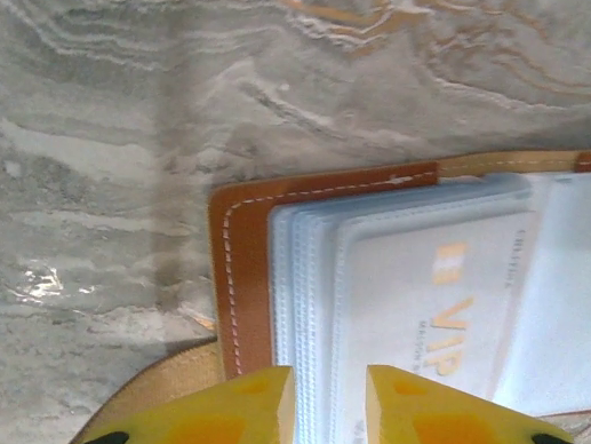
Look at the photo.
Question: Compute the norm of the vector from the surface at (576, 407) to the surface at (253, 73).
Answer: 0.160 metres

Question: how far away is the whitish credit card at (444, 290) from the camera in this shot
Answer: 0.113 metres

Question: How far does the camera sit from the surface at (140, 314)?
Answer: 0.105 metres

Question: Find the depth of the surface at (266, 140).
Answer: 0.098 metres

Question: What's the camera depth reading for the surface at (384, 418)?
Answer: 0.067 metres

Question: Estimate how far from the lens the surface at (460, 367) is.
Answer: 0.128 metres

Question: Camera distance of the surface at (8, 389)?
Answer: 0.102 metres

Question: How much distance separates the camera from the surface at (253, 73)?
Answer: 0.091 metres

